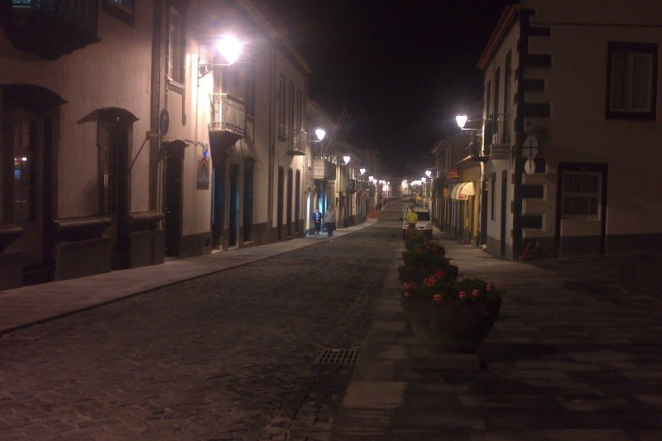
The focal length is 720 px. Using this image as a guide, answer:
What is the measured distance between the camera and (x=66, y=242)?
14.5 metres

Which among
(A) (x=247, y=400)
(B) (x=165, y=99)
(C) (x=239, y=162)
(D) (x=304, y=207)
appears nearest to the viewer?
(A) (x=247, y=400)

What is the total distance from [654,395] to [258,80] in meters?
26.0

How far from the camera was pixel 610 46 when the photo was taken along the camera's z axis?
66.6ft

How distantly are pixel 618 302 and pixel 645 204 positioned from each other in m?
8.53

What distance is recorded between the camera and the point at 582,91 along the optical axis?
2052 cm

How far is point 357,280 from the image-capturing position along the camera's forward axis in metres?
17.3

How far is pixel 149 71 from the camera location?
60.2 ft

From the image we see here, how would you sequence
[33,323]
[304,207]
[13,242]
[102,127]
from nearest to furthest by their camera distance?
[33,323]
[13,242]
[102,127]
[304,207]

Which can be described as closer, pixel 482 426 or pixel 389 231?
pixel 482 426

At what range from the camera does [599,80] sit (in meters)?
20.4

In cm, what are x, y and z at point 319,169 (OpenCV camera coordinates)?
(-78, -335, 4672)

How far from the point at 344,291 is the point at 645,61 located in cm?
1193

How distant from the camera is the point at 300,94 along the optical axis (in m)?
41.6

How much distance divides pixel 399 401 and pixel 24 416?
314 centimetres

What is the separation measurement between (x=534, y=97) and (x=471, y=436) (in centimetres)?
1688

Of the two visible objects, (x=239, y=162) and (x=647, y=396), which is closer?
(x=647, y=396)

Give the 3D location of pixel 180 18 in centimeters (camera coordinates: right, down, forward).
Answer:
(-440, -591, 2094)

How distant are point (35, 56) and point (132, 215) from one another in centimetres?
509

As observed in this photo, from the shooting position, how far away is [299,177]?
4100 centimetres

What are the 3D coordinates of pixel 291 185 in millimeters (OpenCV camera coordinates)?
(-2121, -1875, 38594)

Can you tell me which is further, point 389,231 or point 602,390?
point 389,231

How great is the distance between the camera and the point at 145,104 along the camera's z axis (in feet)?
59.7
